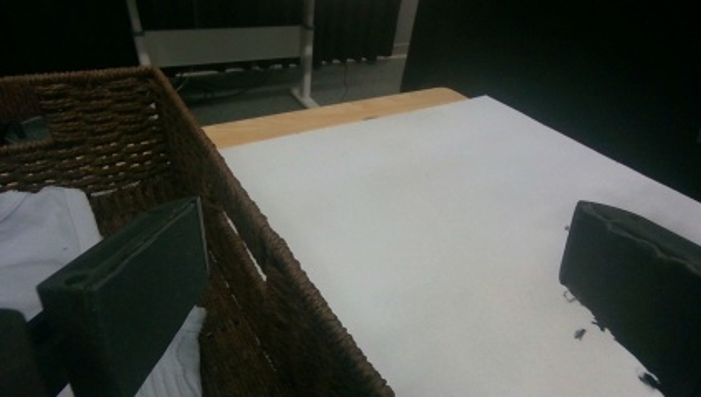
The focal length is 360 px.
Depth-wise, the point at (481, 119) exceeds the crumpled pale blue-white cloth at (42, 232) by 33.1 centimeters.
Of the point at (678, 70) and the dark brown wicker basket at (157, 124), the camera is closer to the dark brown wicker basket at (157, 124).
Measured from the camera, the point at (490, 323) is 28.8 centimeters away.
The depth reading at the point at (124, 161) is 32.9 centimeters.
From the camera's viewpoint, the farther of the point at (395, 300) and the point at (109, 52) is the point at (109, 52).
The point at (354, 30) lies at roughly 249.1 centimeters from the camera.
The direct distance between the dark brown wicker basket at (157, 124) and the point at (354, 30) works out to 243.7 centimeters.
